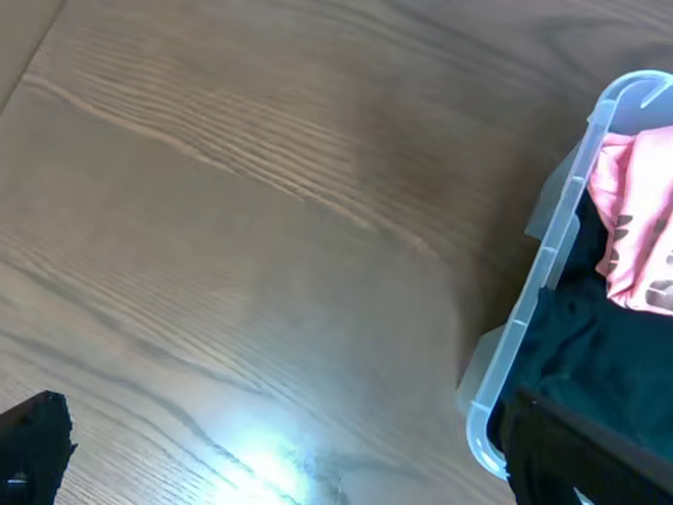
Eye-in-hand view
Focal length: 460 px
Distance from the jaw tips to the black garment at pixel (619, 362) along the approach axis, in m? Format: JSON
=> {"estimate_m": 0.148}
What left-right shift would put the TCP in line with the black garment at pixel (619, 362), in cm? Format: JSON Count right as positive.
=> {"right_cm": 21.0}
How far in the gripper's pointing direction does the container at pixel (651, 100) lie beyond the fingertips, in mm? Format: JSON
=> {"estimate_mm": 257}
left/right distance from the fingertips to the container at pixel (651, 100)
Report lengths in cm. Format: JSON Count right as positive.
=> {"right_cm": 26.1}
